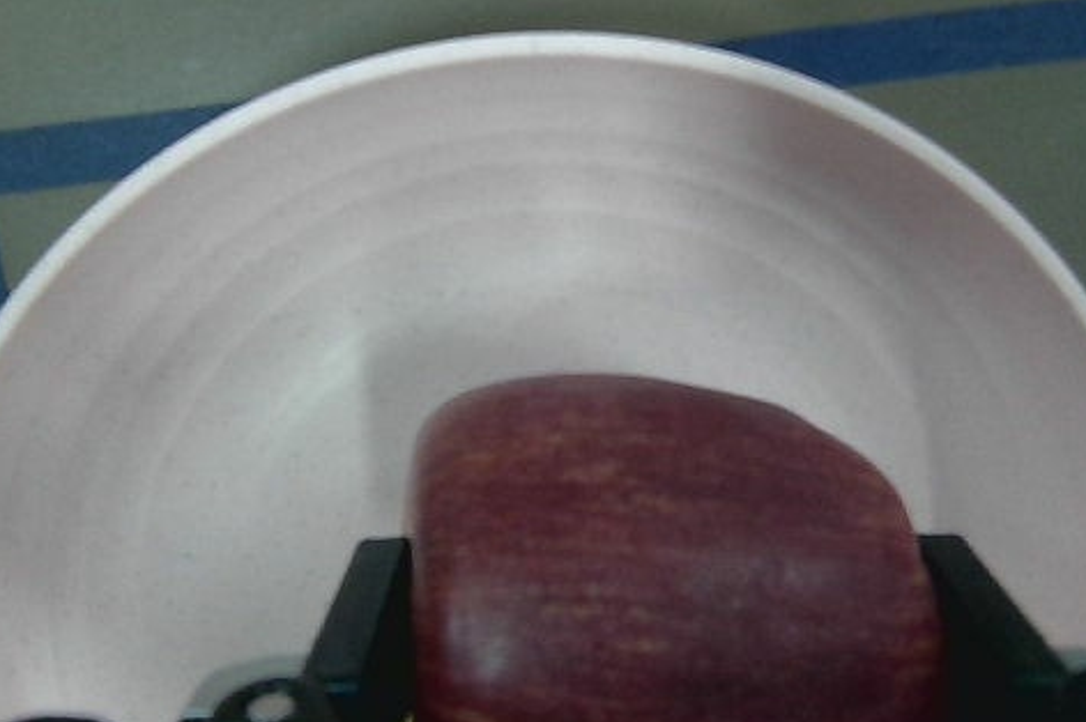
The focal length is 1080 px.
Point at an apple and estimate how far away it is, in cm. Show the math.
Pixel: (679, 628)
Edges: (415, 627), (939, 627)
Size in pixels = 939 − 415 = 524 px
Real size ≈ 6.0 cm
Distance = focal length × real size / size in pixels = 1080 × 6.0 / 524 = 12.4 cm
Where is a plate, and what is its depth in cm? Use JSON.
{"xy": [182, 419], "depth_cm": 17.5}
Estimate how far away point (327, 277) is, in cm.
17.0
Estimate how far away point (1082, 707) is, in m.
0.103
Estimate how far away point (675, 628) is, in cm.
11.5
